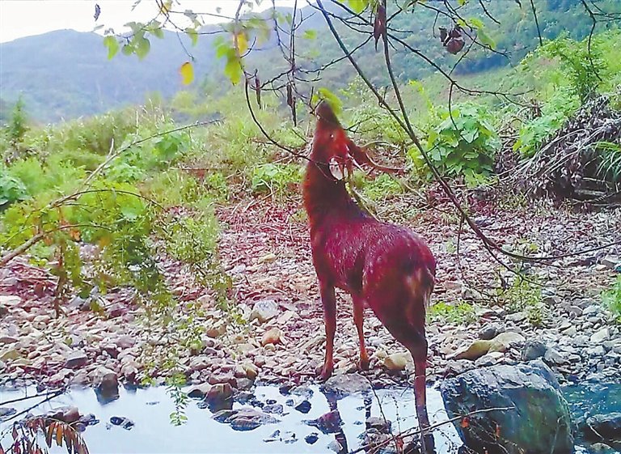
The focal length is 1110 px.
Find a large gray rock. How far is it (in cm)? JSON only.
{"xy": [516, 423], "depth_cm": 484.6}
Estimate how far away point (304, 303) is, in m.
6.493
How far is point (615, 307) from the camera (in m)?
5.974
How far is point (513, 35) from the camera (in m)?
6.220
